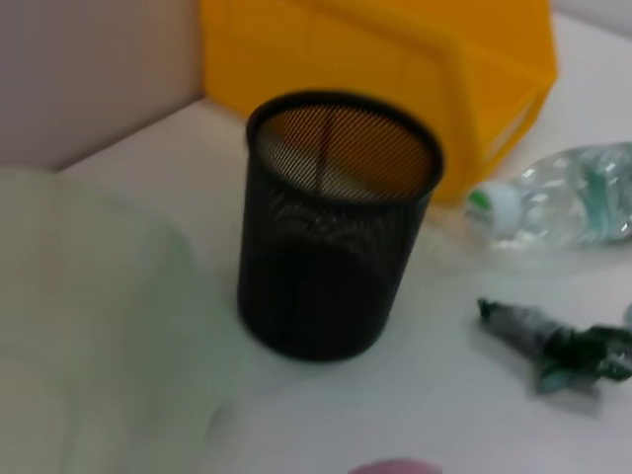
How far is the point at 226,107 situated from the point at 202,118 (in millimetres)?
23

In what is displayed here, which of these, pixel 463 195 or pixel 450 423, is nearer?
pixel 450 423

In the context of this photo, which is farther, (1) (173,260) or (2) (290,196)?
(1) (173,260)

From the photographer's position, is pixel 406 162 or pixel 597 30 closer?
pixel 406 162

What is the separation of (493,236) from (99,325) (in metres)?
0.214

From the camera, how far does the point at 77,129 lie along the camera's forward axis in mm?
365

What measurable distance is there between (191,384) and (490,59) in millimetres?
319

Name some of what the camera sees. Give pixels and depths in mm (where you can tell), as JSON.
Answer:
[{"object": "peach", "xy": [395, 466]}, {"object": "wrapper", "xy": [559, 342], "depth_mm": 290}, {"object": "pen holder", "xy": [326, 246], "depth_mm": 234}, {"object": "bin", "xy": [395, 59], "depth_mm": 336}]

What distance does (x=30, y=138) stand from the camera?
13.40 inches

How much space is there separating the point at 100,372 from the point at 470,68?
0.330 metres

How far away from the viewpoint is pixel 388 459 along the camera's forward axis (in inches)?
10.05

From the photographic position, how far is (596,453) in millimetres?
270

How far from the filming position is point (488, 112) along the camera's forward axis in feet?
1.464

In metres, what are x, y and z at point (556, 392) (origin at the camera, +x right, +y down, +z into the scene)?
(0.118, 0.073, 0.292)

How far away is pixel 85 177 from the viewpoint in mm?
363

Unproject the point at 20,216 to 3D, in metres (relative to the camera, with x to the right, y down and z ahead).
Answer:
(-0.130, -0.011, 0.274)

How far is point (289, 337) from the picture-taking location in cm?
27.7

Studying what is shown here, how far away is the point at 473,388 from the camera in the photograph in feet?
0.944
